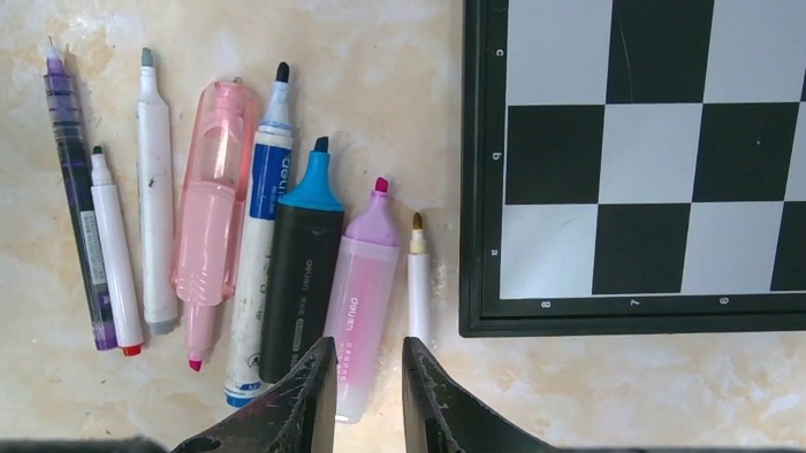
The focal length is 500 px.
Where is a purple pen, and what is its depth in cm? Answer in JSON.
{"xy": [62, 104], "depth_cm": 18.8}
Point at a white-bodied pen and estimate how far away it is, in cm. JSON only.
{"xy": [104, 189], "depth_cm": 19.6}
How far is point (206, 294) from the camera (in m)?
0.200
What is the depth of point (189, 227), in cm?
19.5
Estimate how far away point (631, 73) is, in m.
0.176
